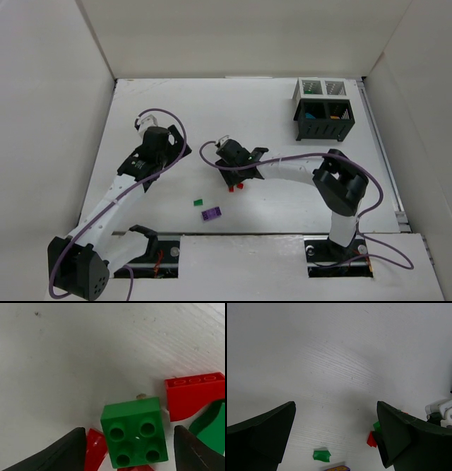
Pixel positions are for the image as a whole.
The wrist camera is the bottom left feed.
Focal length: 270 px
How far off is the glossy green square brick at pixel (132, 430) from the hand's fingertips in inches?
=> 0.5 inches
